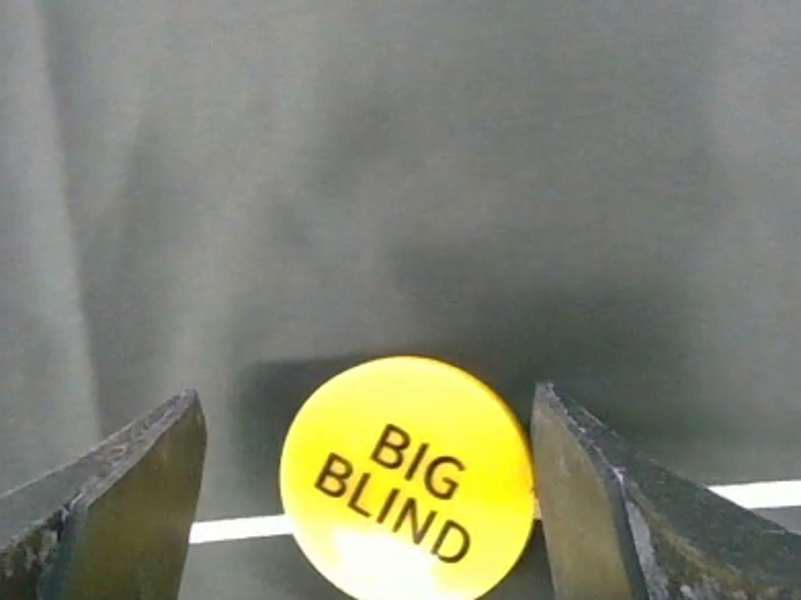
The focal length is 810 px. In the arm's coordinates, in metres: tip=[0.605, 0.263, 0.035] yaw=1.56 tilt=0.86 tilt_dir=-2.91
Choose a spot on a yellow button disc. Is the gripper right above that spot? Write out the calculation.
Yellow button disc: at (404, 469)
Where the gripper would land: (366, 411)
Offset right in the picture ≈ 0.007 m
Offset up in the picture ≈ -0.010 m
Picture right, in the arm's axes = (cos(yaw), sin(yaw)) = (cos(1.56), sin(1.56)) = (0.011, 1.000)
Picture up, in the arm's axes = (-sin(yaw), cos(yaw)) = (-1.000, 0.011)
Move = offset right × picture right + offset up × picture up = 0.007 × (0.011, 1.000) + (-0.010) × (-1.000, 0.011) = (0.010, 0.007) m
New position = tip + move = (0.605, 0.263) + (0.010, 0.007) = (0.615, 0.270) m
Length of the move = √(0.010² + 0.007²) = 0.012 m
Lined up (within 0.02 m)? 0.012 < 0.02, so yes
